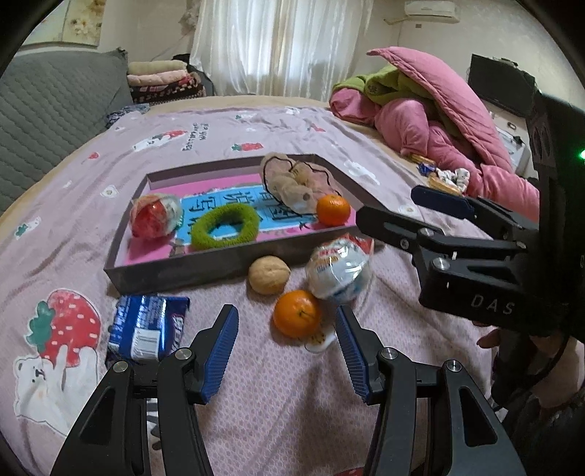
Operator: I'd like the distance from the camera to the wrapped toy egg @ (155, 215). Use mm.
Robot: 196 millimeters
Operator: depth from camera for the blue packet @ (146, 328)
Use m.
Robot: 0.134 meters
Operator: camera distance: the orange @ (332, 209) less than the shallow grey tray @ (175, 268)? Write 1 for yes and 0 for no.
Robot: 0
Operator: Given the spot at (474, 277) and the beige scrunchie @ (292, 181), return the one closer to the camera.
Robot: The spot at (474, 277)
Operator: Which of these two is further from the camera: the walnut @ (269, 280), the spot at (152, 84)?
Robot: The spot at (152, 84)
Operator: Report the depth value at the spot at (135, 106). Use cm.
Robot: 99.5 centimeters
